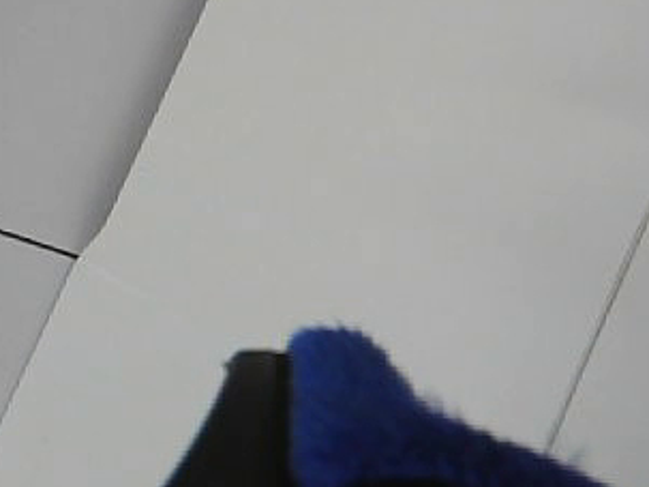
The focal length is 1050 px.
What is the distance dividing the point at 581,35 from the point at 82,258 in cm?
60.0

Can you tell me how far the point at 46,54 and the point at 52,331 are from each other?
0.281 m

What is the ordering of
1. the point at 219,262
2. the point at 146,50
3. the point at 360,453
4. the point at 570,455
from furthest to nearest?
the point at 146,50, the point at 219,262, the point at 570,455, the point at 360,453

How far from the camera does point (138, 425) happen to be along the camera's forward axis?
36.19 inches

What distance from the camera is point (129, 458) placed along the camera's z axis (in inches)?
35.95

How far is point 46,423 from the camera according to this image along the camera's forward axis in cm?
103.5

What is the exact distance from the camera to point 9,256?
1.083 m

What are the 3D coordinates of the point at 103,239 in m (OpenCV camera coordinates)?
(-0.222, -0.004, 1.061)

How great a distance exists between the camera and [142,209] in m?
1.024

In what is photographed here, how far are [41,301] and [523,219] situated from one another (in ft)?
2.039

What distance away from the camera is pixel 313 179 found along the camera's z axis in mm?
840

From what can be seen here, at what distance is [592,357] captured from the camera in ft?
1.997

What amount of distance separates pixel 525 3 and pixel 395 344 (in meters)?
0.250

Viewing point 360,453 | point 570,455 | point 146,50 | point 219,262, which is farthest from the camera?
point 146,50

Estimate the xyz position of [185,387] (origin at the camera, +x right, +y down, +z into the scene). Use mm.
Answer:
(-115, 118, 884)

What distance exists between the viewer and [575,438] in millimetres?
602

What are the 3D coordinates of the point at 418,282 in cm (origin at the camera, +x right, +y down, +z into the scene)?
(6.4, 2.6, 72.1)

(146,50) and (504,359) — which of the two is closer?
(504,359)

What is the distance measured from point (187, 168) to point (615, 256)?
1.576 feet

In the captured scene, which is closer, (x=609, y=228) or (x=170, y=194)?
(x=609, y=228)

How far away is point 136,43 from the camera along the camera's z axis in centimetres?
107.9

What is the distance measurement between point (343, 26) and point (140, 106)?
318 millimetres
